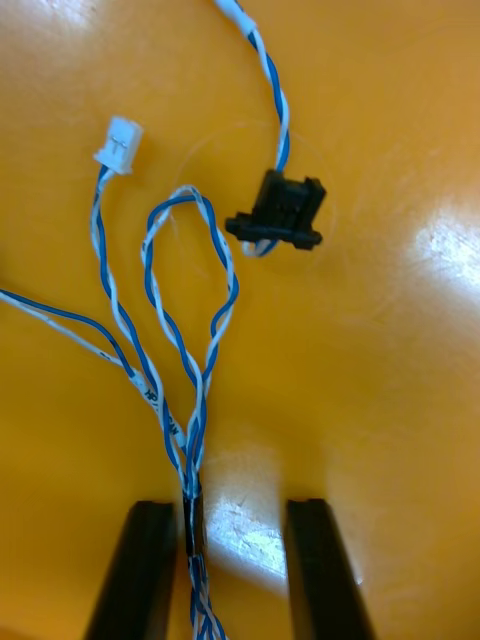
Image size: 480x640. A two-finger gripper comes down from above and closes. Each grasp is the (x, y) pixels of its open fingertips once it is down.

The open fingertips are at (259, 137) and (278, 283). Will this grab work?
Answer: Yes

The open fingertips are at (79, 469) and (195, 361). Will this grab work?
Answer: No

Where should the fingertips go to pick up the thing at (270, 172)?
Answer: [[197, 288], [352, 139]]

